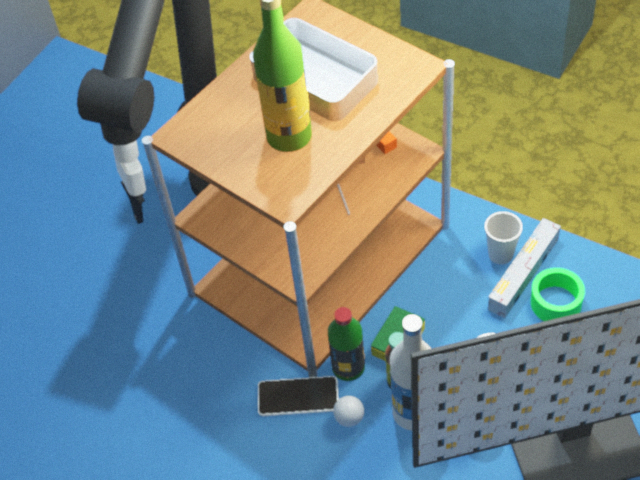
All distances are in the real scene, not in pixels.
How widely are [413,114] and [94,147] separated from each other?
1494mm

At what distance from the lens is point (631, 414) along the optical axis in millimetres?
1951

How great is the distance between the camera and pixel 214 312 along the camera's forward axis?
222.7cm

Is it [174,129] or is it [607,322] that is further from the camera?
[174,129]

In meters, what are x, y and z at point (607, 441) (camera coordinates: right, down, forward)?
(0.502, 0.352, 1.996)

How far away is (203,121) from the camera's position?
1902 millimetres

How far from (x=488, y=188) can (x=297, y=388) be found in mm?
1606

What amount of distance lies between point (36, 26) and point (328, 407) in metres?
1.191

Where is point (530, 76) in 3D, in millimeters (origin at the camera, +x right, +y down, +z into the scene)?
(703, -546, 3813)

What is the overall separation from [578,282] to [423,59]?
536 millimetres

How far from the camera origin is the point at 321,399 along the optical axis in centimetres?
208.8

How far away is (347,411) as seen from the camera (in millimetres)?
2021

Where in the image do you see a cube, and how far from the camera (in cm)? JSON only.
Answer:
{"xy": [387, 143], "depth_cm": 210.1}

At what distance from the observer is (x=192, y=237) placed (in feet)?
6.730

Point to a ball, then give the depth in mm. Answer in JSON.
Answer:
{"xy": [348, 411], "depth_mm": 2021}

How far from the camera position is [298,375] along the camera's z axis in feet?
6.990

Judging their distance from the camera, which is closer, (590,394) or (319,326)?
(590,394)

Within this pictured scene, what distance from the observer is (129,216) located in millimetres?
2385

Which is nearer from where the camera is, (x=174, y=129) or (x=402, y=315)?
(x=174, y=129)
